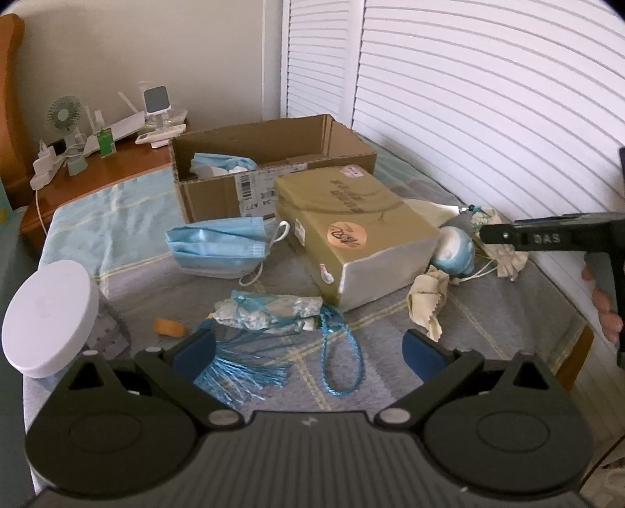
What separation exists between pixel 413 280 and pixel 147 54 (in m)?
0.935

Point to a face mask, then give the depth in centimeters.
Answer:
(219, 246), 22.0 centimeters

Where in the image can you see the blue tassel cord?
(250, 367)

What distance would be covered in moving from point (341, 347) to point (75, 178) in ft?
2.357

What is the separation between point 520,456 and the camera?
3.7 centimetres

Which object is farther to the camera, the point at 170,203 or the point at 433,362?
the point at 170,203

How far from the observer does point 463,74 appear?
0.293 meters

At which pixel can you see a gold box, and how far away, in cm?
(352, 235), 20.9 cm

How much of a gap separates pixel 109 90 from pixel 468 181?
0.964 meters

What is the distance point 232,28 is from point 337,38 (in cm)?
40.7

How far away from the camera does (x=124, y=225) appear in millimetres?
303

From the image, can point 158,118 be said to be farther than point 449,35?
Yes

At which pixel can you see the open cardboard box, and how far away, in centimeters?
[274, 172], 27.2 centimeters

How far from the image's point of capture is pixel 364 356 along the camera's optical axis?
0.205 metres

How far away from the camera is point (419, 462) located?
0.043 meters

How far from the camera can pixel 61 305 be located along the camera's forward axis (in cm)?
14.0

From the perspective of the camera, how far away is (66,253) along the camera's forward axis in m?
0.265

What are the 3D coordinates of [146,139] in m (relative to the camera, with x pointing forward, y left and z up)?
(0.588, 0.401, 0.303)

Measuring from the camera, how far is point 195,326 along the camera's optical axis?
0.715ft

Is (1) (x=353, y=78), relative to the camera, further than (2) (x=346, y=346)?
Yes

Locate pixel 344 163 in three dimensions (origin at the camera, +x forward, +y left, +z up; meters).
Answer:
(0.296, -0.037, 0.106)
